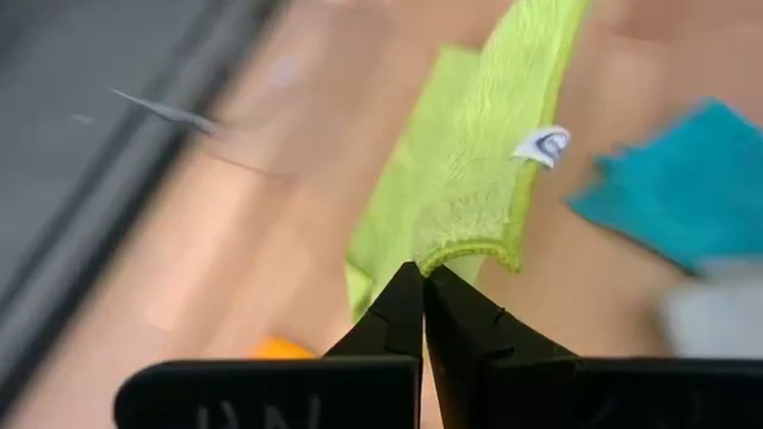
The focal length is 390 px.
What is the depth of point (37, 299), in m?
0.355
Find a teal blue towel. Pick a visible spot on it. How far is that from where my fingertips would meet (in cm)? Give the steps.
Where the fingertips would meet: at (420, 285), depth: about 11.0 cm
Teal blue towel: at (676, 196), depth: about 30.0 cm
Ahead = object depth - fingertip depth = 30.0 - 11.0 = 19.0 cm
Right of the fingertips: about 21.9 cm
Down from the fingertips: about -3.6 cm
Distance = sqrt(ahead^2 + right^2 + down^2) = sqrt(19.0^2 + 21.9^2 + (-3.6)^2) = 29.2 cm
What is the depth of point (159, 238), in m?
0.374
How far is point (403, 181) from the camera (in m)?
0.353
